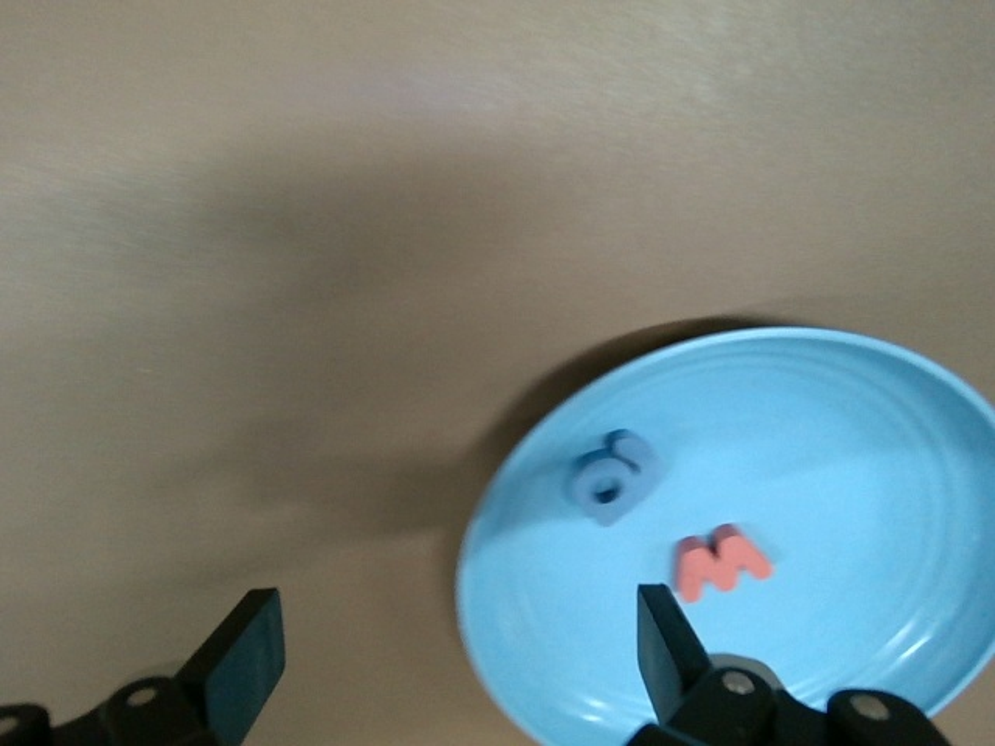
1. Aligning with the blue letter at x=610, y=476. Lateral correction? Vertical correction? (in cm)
Right 4.9 cm, then up 1.9 cm
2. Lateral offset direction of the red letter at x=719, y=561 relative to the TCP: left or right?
Right
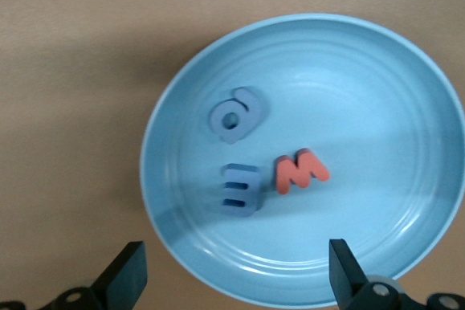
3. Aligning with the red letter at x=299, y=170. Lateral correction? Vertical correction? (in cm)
Right 3.7 cm, then up 3.0 cm
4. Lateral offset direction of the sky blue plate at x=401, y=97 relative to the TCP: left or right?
Right
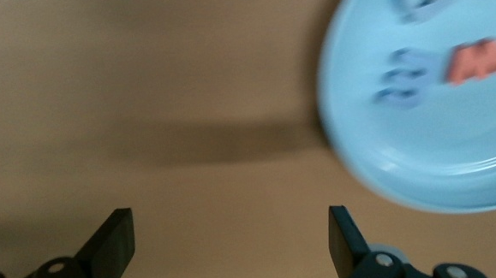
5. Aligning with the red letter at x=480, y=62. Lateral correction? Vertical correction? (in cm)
Right 14.7 cm, then up 7.3 cm
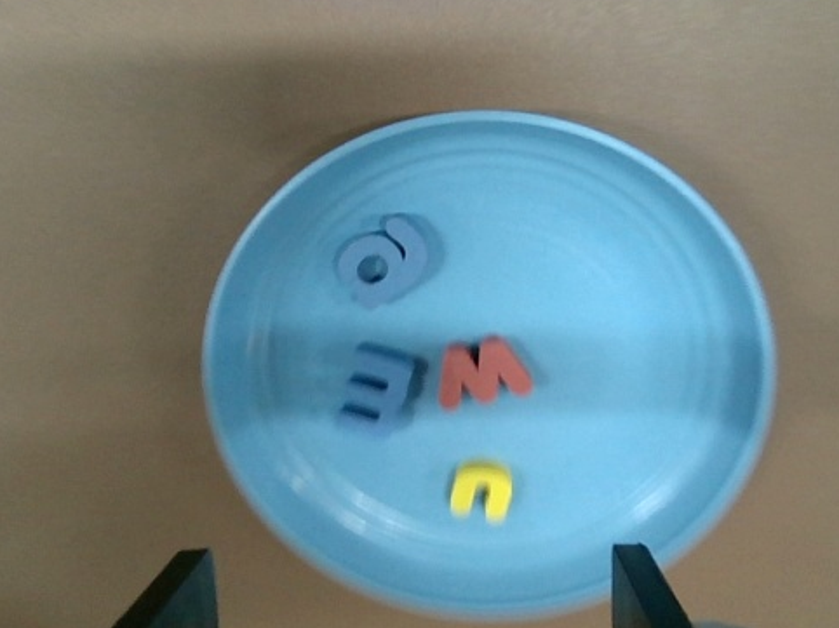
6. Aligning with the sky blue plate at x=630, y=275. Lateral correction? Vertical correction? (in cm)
Right 7.1 cm, then up 6.3 cm
